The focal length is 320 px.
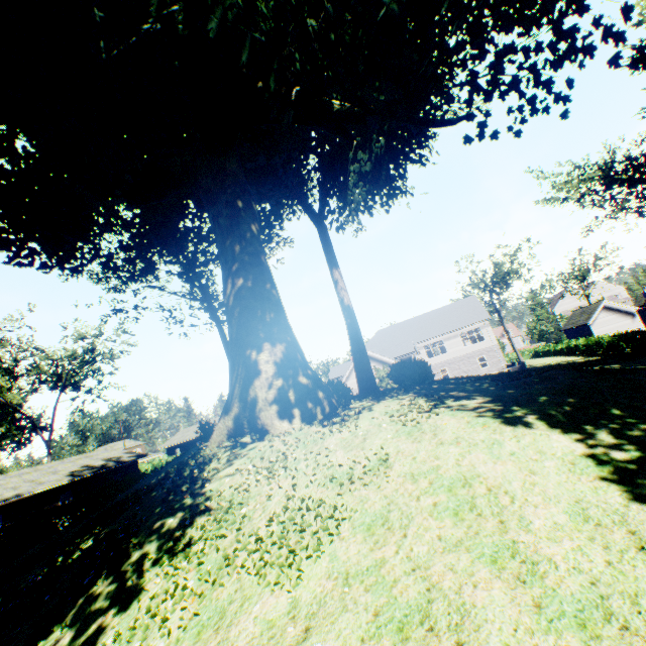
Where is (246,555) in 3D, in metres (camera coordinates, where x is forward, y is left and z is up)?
(4.85, 1.14, -3.49)

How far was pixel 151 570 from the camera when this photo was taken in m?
5.65

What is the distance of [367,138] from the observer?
14.6 m

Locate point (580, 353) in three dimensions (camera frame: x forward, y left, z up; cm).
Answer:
(4000, -3194, -381)

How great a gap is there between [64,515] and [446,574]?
2644cm

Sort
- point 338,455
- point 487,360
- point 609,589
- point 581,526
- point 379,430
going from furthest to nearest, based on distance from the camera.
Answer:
point 487,360 > point 379,430 > point 338,455 > point 581,526 > point 609,589

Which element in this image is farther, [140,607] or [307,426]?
[307,426]

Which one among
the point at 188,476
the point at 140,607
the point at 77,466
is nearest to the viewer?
the point at 140,607

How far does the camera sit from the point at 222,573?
15.4 ft

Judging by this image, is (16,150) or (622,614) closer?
(622,614)

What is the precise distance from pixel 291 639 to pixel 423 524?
2.07 metres

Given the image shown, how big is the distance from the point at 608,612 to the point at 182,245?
79.1 ft

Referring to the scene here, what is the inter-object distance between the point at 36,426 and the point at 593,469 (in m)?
56.5

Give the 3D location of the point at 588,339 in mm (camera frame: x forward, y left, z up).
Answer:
(36812, -30313, -1898)

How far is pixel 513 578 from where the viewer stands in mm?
3229

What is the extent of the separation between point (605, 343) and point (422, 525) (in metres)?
41.8

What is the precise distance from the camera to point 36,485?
27.4 meters

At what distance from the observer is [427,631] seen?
293 centimetres

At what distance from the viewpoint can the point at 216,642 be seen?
3.58 m

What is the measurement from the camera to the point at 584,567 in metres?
3.18

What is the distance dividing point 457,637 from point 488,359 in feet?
147

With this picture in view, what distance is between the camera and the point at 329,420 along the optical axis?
9094 mm

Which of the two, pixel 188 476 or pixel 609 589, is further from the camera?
pixel 188 476
